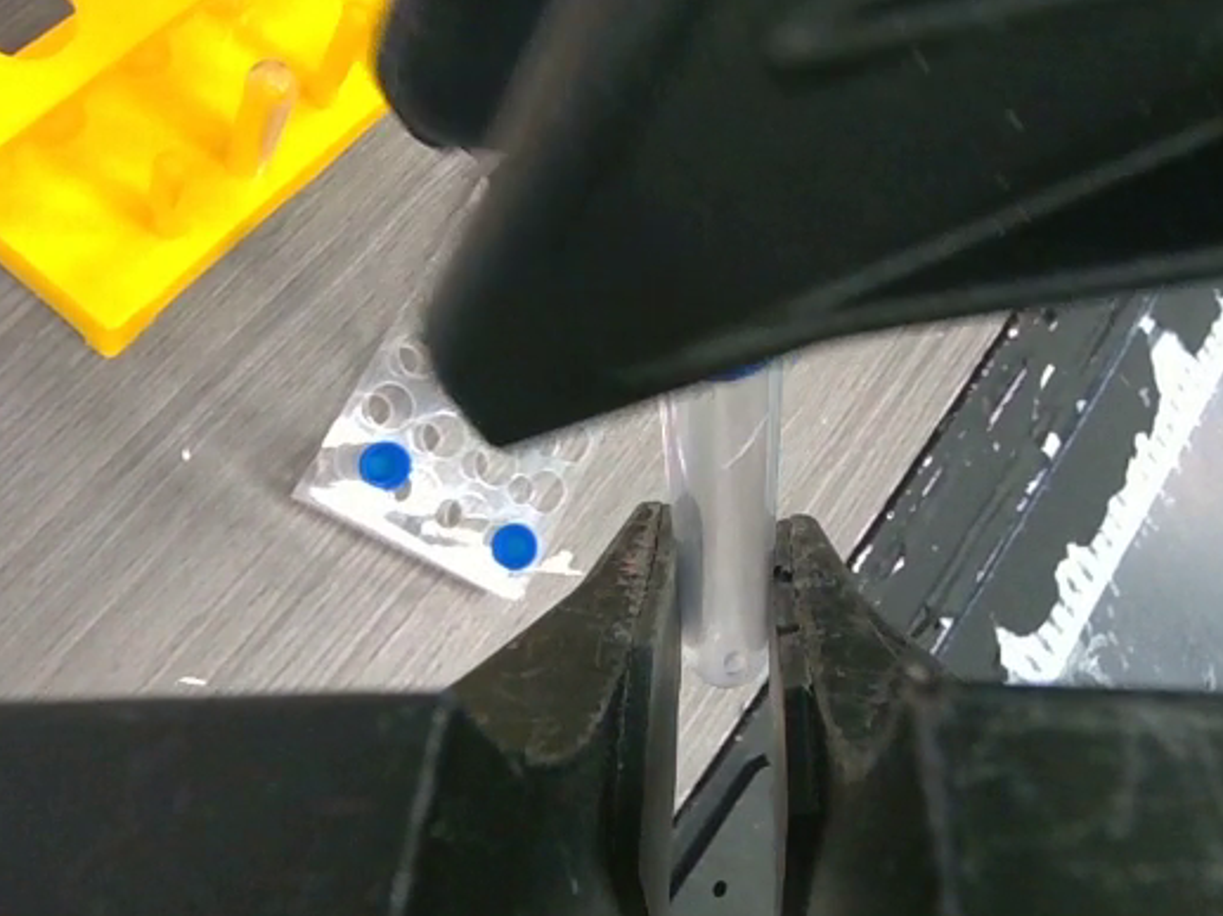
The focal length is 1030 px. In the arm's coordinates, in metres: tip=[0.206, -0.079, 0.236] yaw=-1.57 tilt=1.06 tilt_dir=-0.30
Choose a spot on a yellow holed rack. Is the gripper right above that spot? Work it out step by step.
Yellow holed rack: pixel (112, 147)
Spot straight below the gripper: (418, 524)
Offset right in the picture ≈ -0.094 m
Offset up in the picture ≈ 0.110 m
Picture right, in the arm's axes = (cos(yaw), sin(yaw)) = (cos(-1.57), sin(-1.57)) = (0.001, -1.000)
Picture up, in the arm's axes = (-sin(yaw), cos(yaw)) = (1.000, 0.001)
Move = offset right · picture right + offset up · picture up = -0.094 · (0.001, -1.000) + 0.110 · (1.000, 0.001) = (0.110, 0.094) m
New position = tip + move = (0.206, -0.079) + (0.110, 0.094) = (0.316, 0.015) m
Length of the move = √(0.110² + 0.094²) = 0.145 m
Lined up (within 0.02 m)? 0.145 ≥ 0.02, so no
